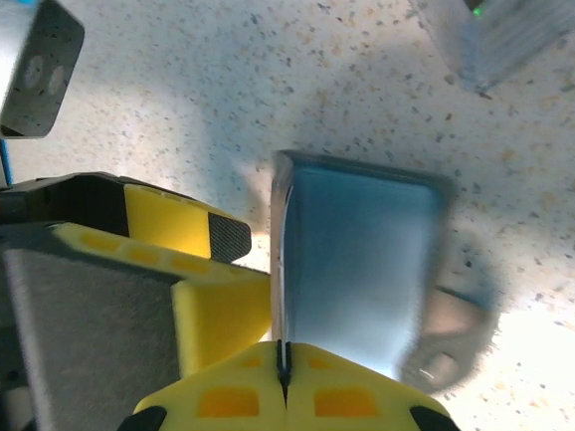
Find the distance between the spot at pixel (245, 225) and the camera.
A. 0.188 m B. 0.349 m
A. 0.188 m
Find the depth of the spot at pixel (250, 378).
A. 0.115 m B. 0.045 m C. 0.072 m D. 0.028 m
C. 0.072 m
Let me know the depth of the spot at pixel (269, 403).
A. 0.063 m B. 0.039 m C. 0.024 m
A. 0.063 m
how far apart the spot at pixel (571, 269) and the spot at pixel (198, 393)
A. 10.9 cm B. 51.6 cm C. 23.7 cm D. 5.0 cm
A. 10.9 cm
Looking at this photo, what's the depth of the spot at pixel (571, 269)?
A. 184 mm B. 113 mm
B. 113 mm
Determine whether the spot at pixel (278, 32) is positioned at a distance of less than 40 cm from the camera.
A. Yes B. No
A. Yes
